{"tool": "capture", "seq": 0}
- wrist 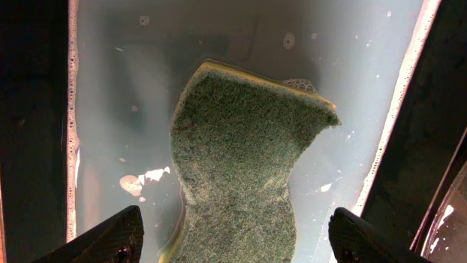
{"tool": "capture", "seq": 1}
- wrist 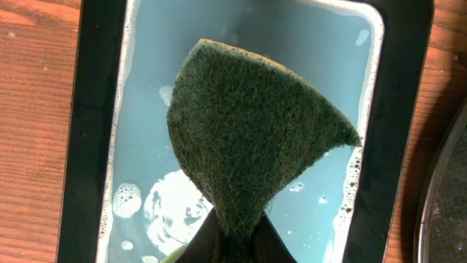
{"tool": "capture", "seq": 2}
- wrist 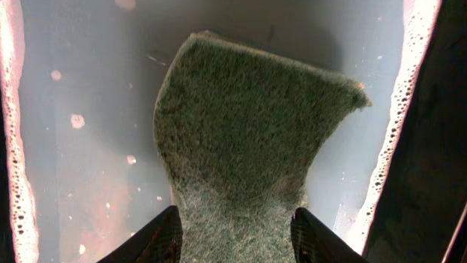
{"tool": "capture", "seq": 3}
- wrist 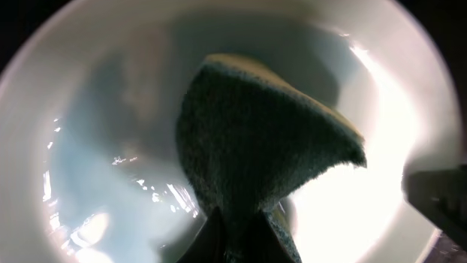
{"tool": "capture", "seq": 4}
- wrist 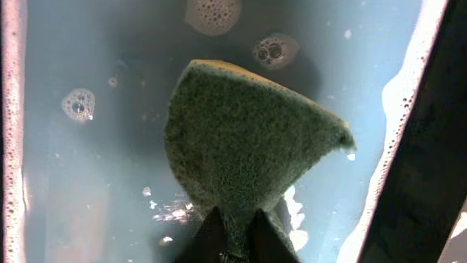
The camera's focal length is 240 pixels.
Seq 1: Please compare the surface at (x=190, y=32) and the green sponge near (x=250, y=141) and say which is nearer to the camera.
green sponge near (x=250, y=141)
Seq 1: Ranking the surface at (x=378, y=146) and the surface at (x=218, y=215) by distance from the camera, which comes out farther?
surface at (x=378, y=146)
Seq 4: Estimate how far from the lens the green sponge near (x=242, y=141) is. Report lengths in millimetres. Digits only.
88
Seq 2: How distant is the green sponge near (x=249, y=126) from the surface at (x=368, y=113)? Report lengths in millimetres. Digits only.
60
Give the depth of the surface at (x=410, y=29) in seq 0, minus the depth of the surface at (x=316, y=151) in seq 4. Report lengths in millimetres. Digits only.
37
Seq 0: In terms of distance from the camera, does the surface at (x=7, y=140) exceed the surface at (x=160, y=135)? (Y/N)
N.
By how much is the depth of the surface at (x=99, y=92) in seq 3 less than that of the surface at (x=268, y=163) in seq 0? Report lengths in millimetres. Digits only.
26
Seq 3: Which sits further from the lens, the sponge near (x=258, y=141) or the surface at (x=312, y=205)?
surface at (x=312, y=205)
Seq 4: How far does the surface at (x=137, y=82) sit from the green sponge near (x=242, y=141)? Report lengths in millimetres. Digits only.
49
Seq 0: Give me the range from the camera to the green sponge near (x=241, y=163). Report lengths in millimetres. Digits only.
112
